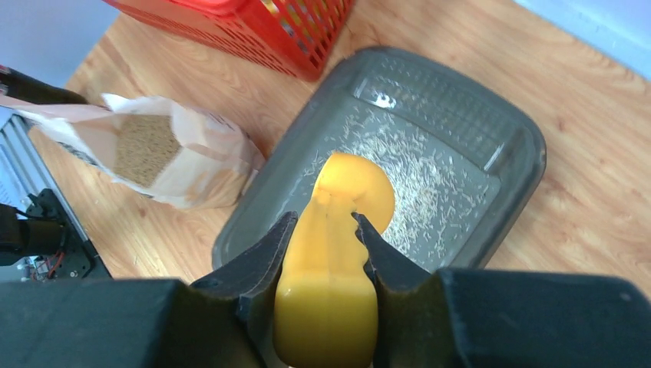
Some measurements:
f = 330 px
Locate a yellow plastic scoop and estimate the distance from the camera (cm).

(x=345, y=192), 17 centimeters

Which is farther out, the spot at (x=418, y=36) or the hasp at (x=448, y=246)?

I can't spot any hasp.

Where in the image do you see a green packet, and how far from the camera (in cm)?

I can't spot any green packet.

